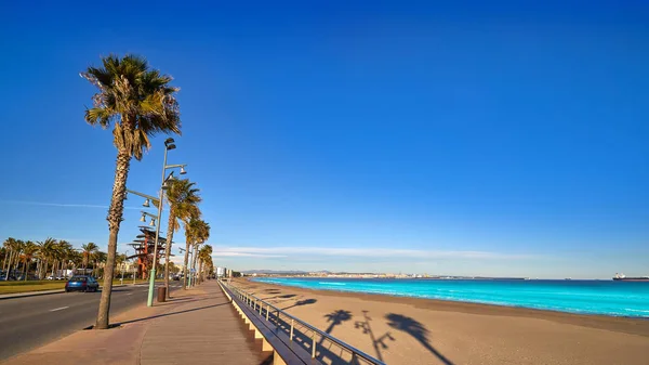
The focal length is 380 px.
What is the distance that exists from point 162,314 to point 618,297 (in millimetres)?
81716

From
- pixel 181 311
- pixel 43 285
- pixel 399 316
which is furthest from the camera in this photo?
pixel 43 285

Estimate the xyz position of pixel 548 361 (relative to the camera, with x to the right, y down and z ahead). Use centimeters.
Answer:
(757, 602, 1281)

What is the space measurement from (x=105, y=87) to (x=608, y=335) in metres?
25.8

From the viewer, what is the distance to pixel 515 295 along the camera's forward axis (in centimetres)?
7194

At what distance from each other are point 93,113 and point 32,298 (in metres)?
21.2

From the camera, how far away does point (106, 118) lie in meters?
12.8

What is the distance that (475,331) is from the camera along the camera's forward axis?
19.1 m

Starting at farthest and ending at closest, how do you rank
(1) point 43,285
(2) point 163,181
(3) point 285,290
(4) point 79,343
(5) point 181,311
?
(3) point 285,290, (1) point 43,285, (2) point 163,181, (5) point 181,311, (4) point 79,343

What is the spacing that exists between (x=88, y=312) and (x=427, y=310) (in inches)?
970

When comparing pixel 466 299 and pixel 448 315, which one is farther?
pixel 466 299

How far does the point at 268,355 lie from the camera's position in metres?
7.76

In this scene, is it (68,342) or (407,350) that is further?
(407,350)

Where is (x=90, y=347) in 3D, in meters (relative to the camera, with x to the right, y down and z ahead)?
(-5.32, 3.73, 8.62)

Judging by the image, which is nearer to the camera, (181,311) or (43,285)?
(181,311)

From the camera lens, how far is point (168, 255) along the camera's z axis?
26.2m

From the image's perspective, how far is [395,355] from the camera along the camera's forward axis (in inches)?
475

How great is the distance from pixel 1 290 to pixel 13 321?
23677 mm

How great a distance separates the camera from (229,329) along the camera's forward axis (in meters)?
11.2

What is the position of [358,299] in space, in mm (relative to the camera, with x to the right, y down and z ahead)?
(3935, 13492, 43875)

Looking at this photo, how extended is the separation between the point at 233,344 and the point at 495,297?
64.0 meters

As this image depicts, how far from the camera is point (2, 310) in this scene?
17.6 m

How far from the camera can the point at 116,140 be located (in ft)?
41.2
